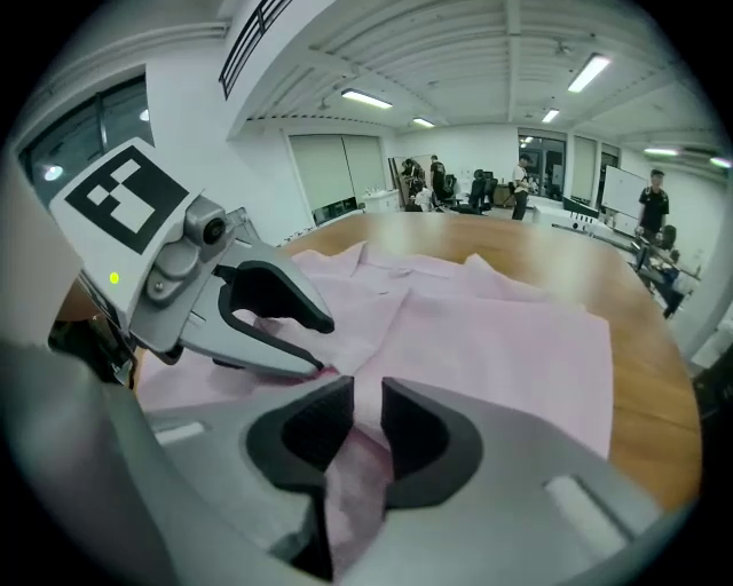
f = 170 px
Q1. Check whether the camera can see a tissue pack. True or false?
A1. false

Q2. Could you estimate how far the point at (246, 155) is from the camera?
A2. about 219.7 cm

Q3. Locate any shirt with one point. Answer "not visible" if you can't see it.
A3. (365, 446)

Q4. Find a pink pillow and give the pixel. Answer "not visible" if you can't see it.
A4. not visible

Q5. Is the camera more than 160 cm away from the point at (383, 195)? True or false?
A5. true

